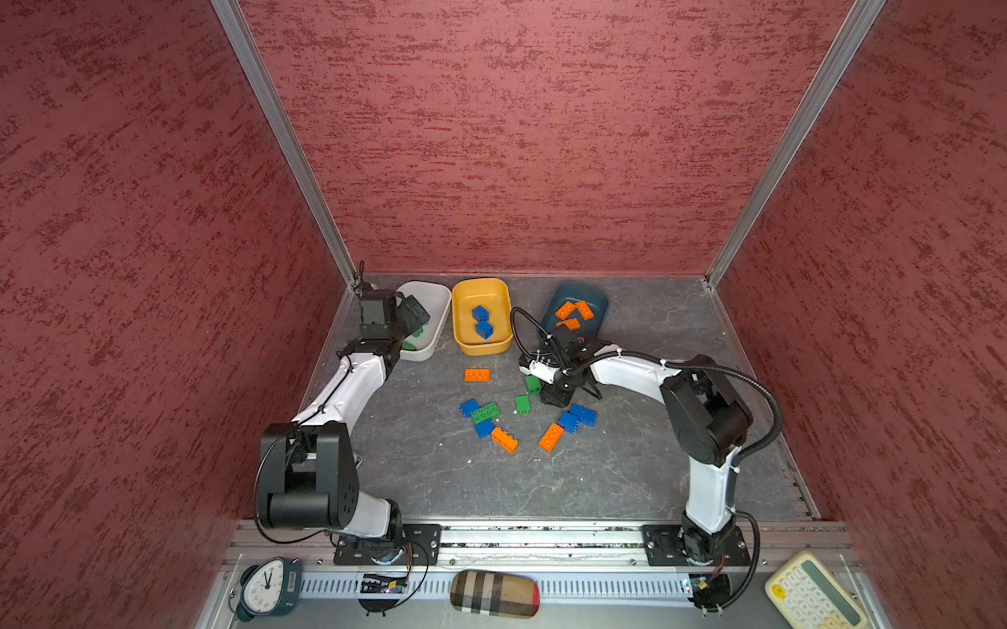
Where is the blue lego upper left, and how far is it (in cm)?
(480, 313), 111.7 cm
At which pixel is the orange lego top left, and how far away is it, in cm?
(470, 375), 99.6 cm
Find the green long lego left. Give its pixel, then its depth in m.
(489, 412), 0.922 m
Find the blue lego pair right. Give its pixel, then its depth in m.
(569, 421), 0.909 m
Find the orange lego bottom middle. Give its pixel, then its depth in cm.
(548, 442), 88.8 cm
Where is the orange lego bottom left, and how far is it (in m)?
(506, 440), 0.870 m
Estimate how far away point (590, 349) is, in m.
0.723
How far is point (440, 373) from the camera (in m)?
1.010
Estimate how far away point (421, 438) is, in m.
0.897
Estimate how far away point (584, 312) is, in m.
1.138
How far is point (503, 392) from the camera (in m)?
0.977
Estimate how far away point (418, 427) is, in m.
0.911
